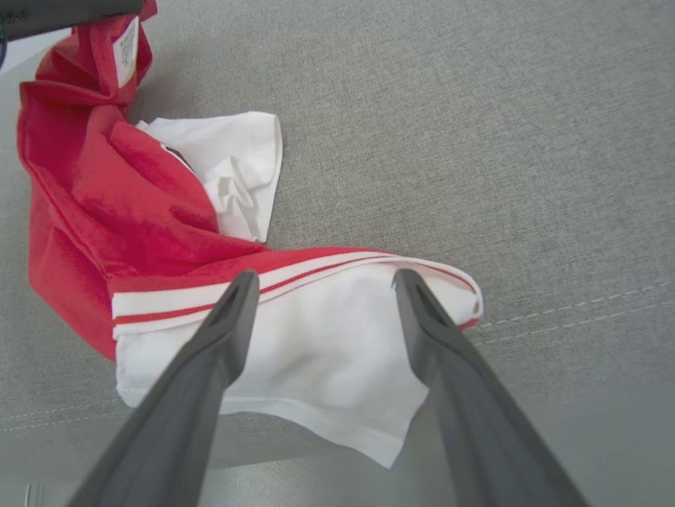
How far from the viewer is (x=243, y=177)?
6.77 inches

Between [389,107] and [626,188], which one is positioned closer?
[626,188]

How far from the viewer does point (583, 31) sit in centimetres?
17.0

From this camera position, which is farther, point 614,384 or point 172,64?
point 172,64

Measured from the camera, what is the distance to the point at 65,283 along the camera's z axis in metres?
0.138

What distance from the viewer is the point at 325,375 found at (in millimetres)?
141

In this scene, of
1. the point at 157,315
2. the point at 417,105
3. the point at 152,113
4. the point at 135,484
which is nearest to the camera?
the point at 135,484

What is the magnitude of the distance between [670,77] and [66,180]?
0.271 m

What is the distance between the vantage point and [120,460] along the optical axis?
0.173 ft

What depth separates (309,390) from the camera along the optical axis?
146 mm

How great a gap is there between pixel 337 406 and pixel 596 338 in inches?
4.46

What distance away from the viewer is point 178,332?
5.17 inches

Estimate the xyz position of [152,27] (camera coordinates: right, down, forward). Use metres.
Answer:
(-0.161, -0.198, 0.286)

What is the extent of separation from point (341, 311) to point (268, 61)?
0.557 ft

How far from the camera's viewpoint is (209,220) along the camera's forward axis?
148 mm

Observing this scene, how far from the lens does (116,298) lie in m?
0.132

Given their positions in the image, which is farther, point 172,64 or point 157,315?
point 172,64

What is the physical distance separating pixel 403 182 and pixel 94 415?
20.9 cm

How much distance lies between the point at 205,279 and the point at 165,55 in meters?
0.213

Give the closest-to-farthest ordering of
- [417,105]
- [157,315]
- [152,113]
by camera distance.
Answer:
1. [157,315]
2. [417,105]
3. [152,113]

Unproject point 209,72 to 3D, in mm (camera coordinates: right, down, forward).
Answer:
(-85, -121, 225)

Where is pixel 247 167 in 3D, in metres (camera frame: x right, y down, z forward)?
(-0.046, -0.044, 0.174)

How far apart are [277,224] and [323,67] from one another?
0.329 feet
